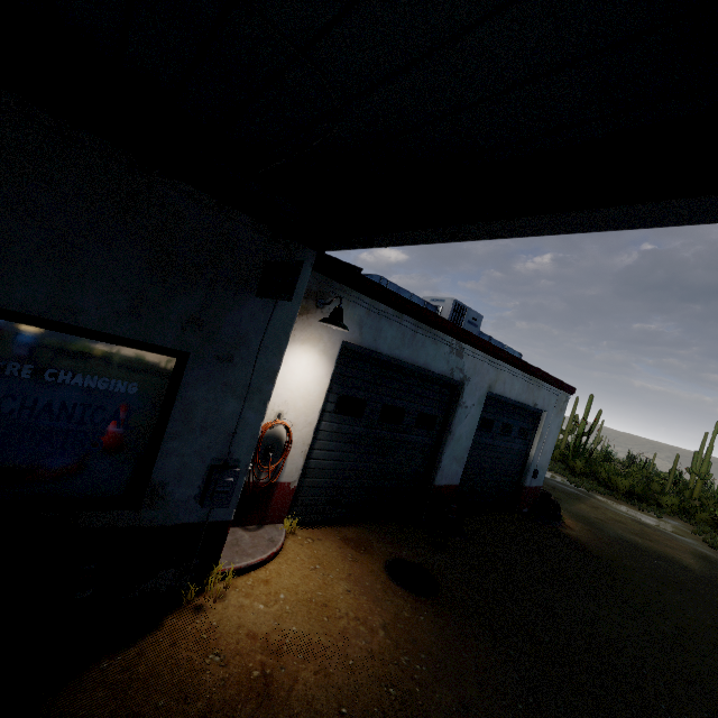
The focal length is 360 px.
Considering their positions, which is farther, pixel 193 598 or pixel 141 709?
pixel 193 598

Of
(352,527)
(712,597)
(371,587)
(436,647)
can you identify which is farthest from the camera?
(712,597)

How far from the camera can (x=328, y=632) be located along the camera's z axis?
3.97 m

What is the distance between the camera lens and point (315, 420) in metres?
5.68

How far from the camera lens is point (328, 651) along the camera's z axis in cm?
373

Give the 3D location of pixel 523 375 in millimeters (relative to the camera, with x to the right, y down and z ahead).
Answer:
(4381, 434, 9570)

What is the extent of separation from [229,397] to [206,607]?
223cm

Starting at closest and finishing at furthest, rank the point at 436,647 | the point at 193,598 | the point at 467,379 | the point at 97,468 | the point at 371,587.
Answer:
the point at 97,468 < the point at 193,598 < the point at 436,647 < the point at 371,587 < the point at 467,379

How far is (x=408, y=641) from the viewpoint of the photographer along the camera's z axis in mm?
4242

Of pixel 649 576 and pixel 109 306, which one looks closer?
pixel 109 306

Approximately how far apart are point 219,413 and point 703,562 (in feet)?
61.0

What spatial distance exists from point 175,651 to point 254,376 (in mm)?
2587

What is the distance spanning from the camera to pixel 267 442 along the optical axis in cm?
523

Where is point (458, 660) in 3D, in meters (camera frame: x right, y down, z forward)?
(1.17, 3.54, 4.21)

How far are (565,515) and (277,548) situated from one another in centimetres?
1285

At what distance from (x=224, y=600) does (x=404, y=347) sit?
4544 mm

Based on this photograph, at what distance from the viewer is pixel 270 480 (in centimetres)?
513

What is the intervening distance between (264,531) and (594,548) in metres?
10.1

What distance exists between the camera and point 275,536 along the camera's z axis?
17.2 ft

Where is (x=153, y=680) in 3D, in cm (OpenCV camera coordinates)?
(-168, 263, 293)

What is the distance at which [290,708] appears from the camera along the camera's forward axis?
3.02 metres

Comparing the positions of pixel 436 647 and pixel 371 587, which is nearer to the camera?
pixel 436 647

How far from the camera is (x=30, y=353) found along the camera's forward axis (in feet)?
9.25
